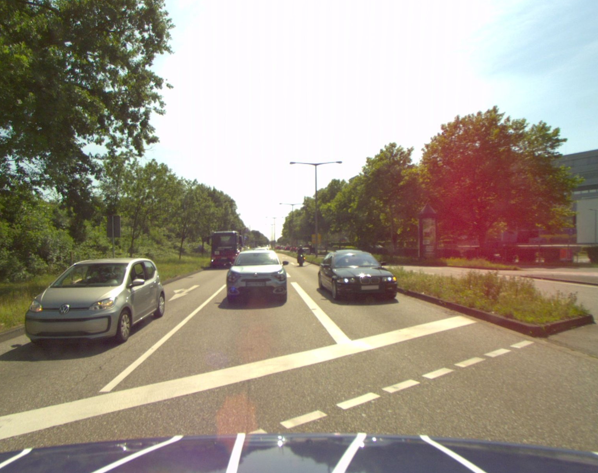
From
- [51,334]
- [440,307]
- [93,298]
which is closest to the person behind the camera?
[51,334]

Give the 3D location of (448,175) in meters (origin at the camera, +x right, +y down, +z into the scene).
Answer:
(15.31, -6.35, 41.76)

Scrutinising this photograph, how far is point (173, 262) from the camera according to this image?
1200 inches

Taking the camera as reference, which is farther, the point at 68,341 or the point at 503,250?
the point at 503,250

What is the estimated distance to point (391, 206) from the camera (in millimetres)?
42951

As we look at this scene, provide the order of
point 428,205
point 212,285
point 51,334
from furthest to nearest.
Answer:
point 428,205 → point 212,285 → point 51,334

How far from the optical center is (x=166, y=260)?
105ft

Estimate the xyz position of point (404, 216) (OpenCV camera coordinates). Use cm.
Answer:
(1052, -198, 4013)

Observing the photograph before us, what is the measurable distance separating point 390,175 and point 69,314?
1506 inches

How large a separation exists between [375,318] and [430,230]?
87.8 ft

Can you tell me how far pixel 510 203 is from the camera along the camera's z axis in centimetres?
3849

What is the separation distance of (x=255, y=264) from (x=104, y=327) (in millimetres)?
8226

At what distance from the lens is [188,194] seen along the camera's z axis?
3519 centimetres

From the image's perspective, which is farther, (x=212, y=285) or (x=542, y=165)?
(x=542, y=165)

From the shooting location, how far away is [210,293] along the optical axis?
13.5 m

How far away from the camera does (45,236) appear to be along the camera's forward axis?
57.2 feet

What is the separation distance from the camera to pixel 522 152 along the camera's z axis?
125ft

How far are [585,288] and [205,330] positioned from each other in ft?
49.0

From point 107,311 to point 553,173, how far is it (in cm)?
4265

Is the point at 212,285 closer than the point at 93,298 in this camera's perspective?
No

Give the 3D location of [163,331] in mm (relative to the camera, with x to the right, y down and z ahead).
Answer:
(-2939, 2022, 7149)

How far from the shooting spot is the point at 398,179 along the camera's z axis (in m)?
40.6

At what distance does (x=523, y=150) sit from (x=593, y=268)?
50.9 ft
